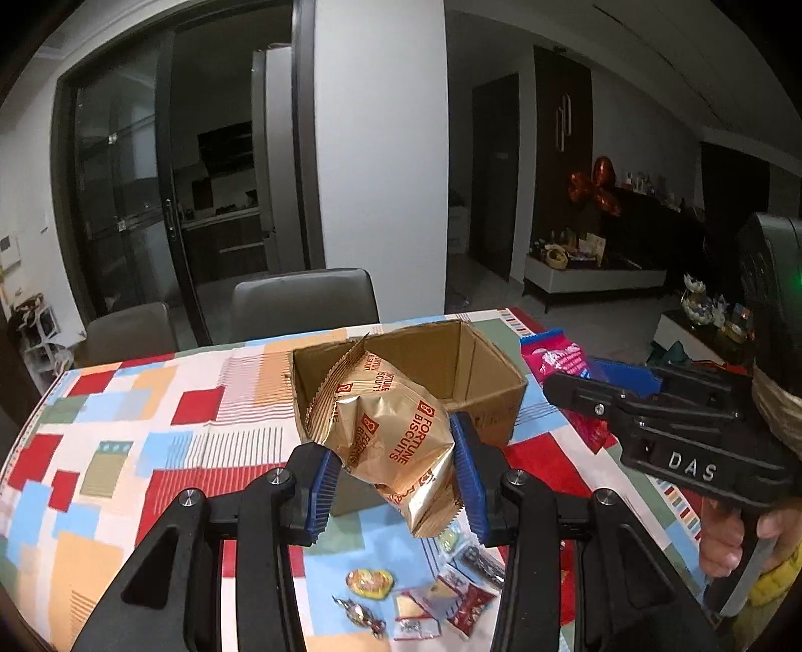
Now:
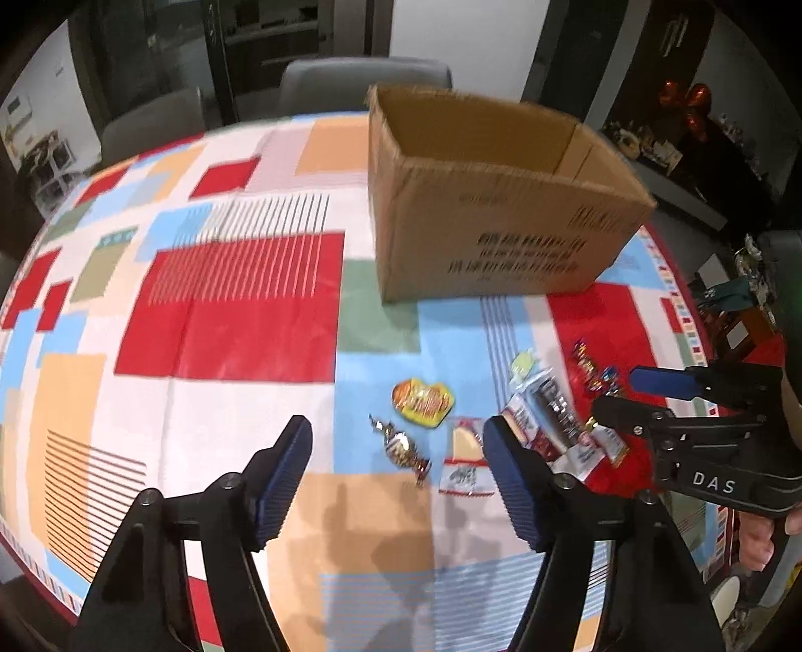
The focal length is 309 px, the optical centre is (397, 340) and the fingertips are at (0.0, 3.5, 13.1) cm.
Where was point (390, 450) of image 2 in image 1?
[350, 617]
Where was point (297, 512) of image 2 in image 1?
out of view
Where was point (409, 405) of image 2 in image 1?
[359, 586]
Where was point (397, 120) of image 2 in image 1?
[307, 378]
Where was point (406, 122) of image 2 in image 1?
[316, 374]
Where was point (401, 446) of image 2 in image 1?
[358, 613]
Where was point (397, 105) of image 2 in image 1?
[309, 360]
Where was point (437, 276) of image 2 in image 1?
[369, 490]
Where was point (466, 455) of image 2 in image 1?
[410, 613]
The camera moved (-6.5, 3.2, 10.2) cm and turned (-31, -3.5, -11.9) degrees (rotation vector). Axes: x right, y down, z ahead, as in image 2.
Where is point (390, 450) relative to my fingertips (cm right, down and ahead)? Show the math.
Match in image 1: (350, 617)
Lens distortion: too large to triangulate
Estimated depth ≈ 21.8 cm
Right of the camera ≈ -0.5 cm
Down from the camera ≈ 8.1 cm
Offset = (right, down, depth) − fingertips = (-0.5, 8.1, 21.8) − (0.0, 3.5, 13.1) = (-0.5, 4.6, 8.7) cm
If I closed now, would that point be between the fingertips? no
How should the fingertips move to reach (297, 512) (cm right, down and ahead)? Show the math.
Match in image 1: out of view, so can't triangulate
Estimated depth ≈ 19.7 cm
Right of the camera ≈ -7.4 cm
Down from the camera ≈ 12.9 cm
Offset = (right, down, depth) − fingertips = (-7.4, 12.9, 19.7) − (0.0, 3.5, 13.1) = (-7.4, 9.4, 6.6) cm
If I closed now, would that point be between the fingertips? no
